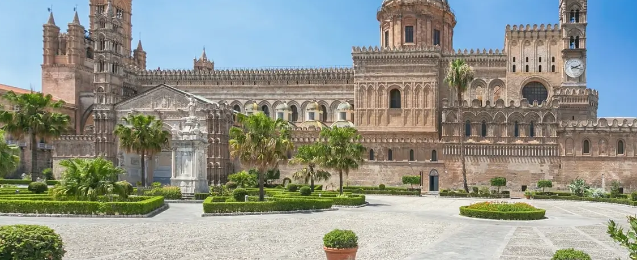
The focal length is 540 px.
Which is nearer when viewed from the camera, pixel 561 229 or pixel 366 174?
pixel 561 229

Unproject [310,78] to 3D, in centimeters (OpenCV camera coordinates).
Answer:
(-100, -649, 6794)

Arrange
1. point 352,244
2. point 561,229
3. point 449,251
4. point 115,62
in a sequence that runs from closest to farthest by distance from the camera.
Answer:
point 352,244 < point 449,251 < point 561,229 < point 115,62

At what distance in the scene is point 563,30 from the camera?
190ft

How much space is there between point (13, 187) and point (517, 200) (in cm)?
3734

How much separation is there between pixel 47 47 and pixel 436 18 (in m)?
48.8

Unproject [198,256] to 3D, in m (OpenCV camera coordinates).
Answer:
(-3.29, 3.48, 14.79)

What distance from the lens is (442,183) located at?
5403 cm

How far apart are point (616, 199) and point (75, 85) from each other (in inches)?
2391

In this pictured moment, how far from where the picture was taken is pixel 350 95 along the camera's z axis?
6637 cm

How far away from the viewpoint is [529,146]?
53.2 metres

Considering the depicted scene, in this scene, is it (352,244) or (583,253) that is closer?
(583,253)

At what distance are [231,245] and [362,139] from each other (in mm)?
40373

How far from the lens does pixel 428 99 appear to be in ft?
195

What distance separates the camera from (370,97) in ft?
200

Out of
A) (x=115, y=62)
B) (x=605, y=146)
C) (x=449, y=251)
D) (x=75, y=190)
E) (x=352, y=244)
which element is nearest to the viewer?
(x=352, y=244)

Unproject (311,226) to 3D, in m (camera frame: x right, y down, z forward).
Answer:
(-0.30, 3.92, 21.84)

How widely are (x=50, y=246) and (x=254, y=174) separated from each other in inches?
1487

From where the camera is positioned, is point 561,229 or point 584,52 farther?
point 584,52

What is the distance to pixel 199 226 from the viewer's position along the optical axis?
71.7 feet

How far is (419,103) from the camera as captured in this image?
196ft

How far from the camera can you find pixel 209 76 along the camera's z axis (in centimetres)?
6978

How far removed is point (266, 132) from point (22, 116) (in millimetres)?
24533
